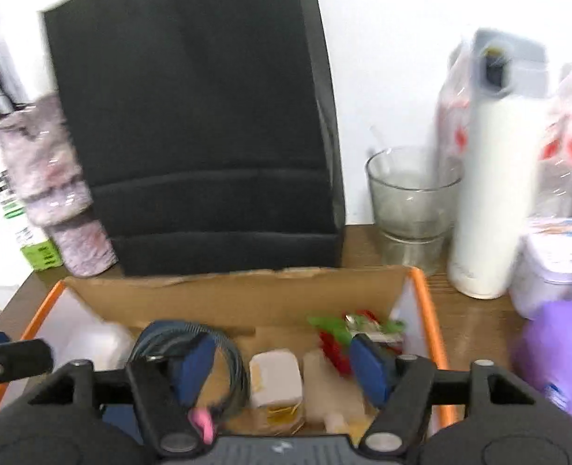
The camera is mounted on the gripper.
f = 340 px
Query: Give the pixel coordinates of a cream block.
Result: (275,372)
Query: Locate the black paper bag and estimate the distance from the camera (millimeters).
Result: (198,108), 257 millimetres
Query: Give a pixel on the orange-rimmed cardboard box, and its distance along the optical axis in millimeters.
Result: (427,309), 204 millimetres
